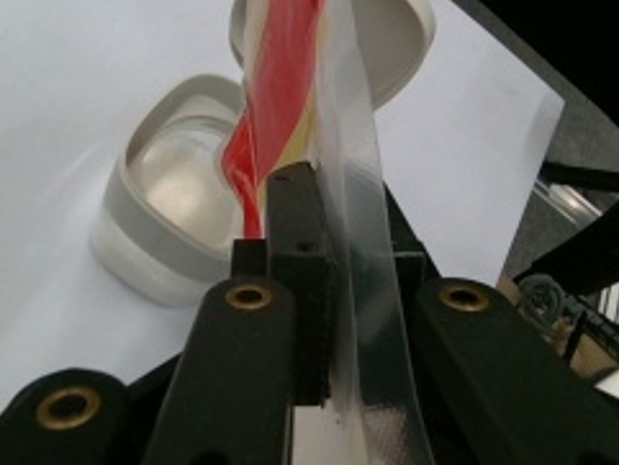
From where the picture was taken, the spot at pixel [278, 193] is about 10.0 centimetres away.
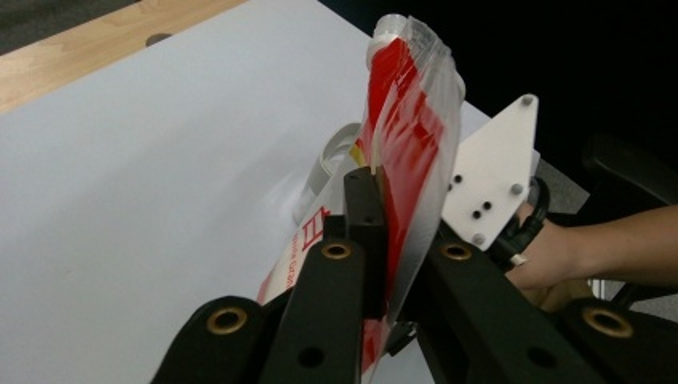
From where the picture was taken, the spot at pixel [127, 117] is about 35.8 centimetres away.
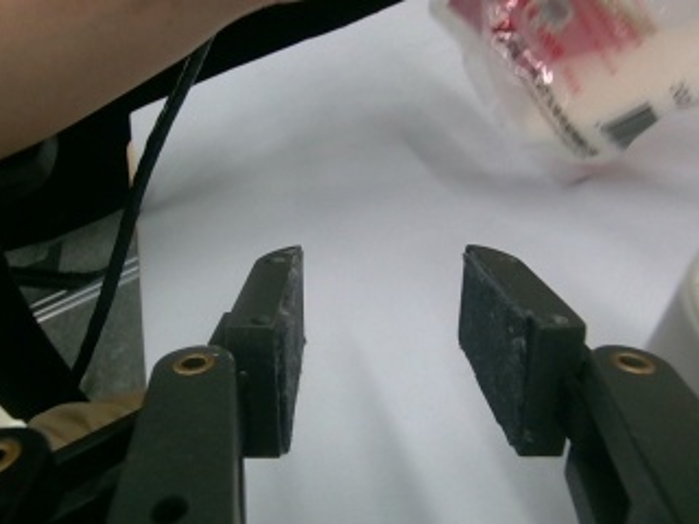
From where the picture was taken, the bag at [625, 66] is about 21.3 centimetres away.
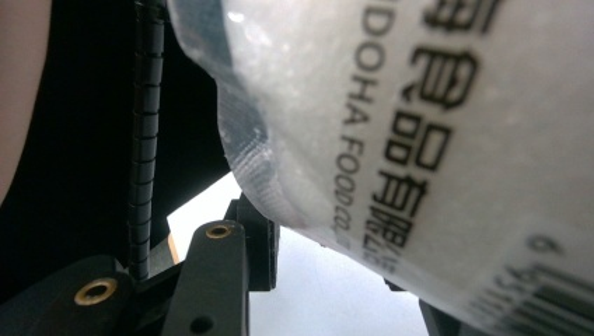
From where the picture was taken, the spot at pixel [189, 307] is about 5.8 centimetres away.
